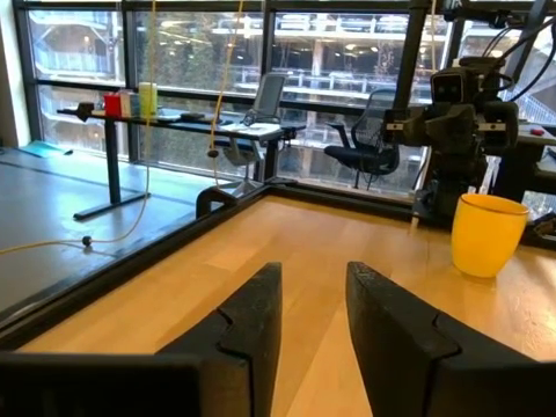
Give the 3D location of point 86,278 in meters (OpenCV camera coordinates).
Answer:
(-0.221, 0.081, 0.423)

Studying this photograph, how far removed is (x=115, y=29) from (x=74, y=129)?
119.3 cm

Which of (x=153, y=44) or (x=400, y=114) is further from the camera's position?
(x=153, y=44)

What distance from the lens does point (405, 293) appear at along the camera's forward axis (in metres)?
0.084

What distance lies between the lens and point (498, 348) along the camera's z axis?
2.40 inches

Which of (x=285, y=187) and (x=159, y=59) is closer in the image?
(x=285, y=187)

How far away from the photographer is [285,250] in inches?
22.66

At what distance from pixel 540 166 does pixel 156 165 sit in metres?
3.359

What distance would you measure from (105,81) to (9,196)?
1497 mm

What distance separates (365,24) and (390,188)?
130.0 cm

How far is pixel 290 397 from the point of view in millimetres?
306

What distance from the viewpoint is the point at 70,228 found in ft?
8.487

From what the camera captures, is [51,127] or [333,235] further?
[51,127]

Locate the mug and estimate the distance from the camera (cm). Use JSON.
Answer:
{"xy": [488, 234], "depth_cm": 51.0}

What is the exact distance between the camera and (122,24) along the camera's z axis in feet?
11.644

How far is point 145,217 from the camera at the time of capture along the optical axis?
9.154 ft

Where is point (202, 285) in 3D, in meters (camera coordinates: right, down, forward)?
(-0.094, 0.095, 0.460)

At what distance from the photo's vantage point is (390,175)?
2903 millimetres
